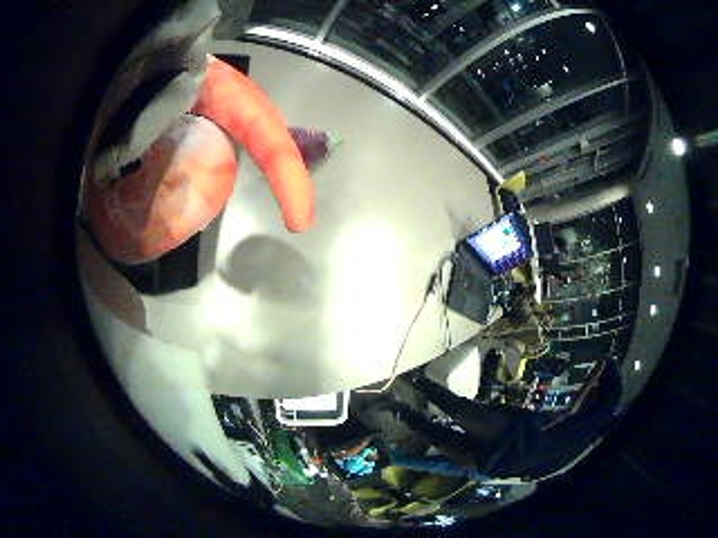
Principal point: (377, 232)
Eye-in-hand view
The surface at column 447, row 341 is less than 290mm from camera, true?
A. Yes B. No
B.
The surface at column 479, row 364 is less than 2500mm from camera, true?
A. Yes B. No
A.
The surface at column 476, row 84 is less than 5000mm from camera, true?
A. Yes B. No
A.
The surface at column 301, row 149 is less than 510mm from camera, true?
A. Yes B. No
A.
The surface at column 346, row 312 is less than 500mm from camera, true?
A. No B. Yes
B.
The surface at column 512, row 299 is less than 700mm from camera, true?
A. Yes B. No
B.
